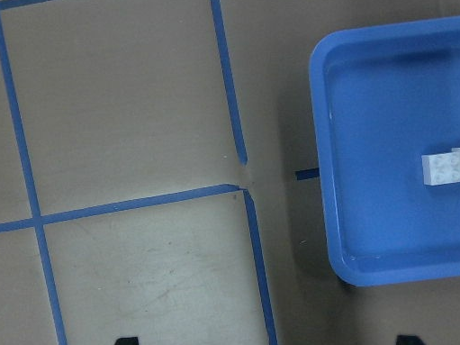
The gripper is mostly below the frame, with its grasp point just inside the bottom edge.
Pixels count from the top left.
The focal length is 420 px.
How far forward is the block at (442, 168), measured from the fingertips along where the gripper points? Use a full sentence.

Along where the gripper points, the separation between its tips and the block at (442, 168) is 28.8 cm.

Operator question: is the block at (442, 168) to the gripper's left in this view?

No.

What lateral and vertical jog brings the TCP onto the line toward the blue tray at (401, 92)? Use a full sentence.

To center the blue tray at (401, 92) on the tool axis, the gripper moves 16.8 cm right and 13.3 cm up.

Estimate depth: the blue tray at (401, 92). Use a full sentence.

The camera is separated from the blue tray at (401, 92) by 45.7 cm.

